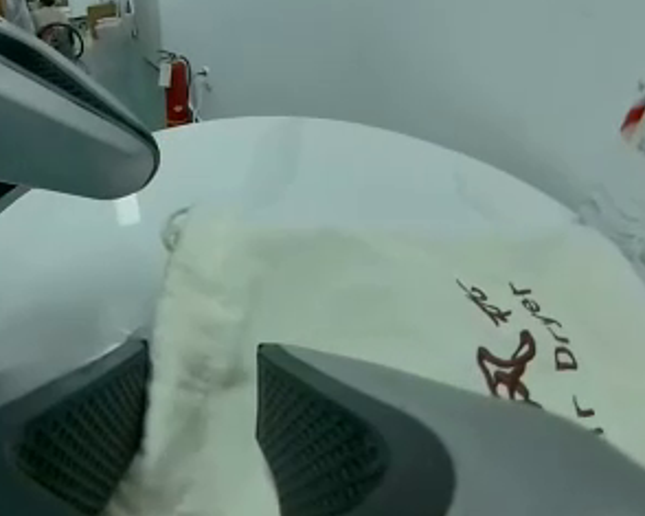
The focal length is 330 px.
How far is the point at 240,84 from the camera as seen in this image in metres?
1.009

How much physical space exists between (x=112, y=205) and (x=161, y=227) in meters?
0.056

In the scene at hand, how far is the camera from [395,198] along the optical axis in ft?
0.991

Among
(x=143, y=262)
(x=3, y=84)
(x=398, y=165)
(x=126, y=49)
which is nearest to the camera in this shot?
(x=3, y=84)

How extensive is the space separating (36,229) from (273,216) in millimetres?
201

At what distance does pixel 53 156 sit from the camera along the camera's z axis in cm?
7.1

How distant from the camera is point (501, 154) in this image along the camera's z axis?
1.317ft

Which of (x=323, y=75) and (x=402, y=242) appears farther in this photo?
(x=323, y=75)

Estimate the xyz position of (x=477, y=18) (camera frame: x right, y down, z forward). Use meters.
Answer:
(0.209, -0.271, 0.350)

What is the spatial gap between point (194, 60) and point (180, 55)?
1.059 ft

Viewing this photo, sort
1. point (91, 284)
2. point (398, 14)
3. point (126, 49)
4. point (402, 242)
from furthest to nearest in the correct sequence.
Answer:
point (126, 49), point (398, 14), point (402, 242), point (91, 284)

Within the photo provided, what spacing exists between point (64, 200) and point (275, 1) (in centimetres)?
73.9

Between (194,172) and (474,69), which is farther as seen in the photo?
(474,69)

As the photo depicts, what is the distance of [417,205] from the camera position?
301mm

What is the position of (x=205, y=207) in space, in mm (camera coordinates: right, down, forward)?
(-94, -40, 258)

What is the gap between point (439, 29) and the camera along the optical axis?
1.302 ft

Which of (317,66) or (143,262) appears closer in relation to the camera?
(143,262)

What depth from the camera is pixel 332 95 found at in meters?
0.632

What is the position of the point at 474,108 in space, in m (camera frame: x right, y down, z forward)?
(0.204, -0.178, 0.408)

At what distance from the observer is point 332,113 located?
654 millimetres

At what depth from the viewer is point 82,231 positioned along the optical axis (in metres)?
0.215

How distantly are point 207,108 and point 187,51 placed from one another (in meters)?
0.402

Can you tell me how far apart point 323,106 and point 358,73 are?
0.136 m
